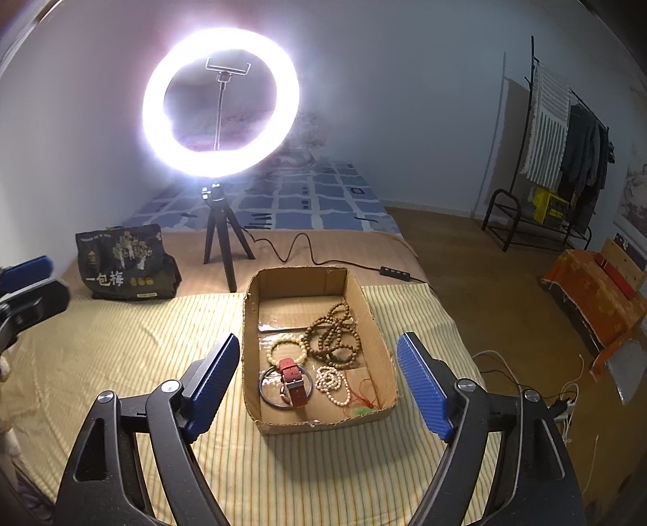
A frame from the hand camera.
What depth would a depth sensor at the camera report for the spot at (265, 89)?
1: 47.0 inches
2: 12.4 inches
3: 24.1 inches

2

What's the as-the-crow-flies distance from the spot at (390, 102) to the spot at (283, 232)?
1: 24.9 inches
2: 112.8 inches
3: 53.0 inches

3

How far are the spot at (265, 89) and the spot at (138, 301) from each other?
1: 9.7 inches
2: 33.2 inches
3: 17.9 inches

3

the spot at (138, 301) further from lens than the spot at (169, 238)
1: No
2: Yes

1

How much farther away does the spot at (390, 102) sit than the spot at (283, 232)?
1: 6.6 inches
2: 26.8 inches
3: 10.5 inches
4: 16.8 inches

2

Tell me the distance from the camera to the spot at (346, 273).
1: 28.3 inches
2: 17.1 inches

2

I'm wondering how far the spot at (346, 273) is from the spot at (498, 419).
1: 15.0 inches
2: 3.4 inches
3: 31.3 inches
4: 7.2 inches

1

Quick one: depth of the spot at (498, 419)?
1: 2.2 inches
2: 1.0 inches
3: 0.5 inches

1

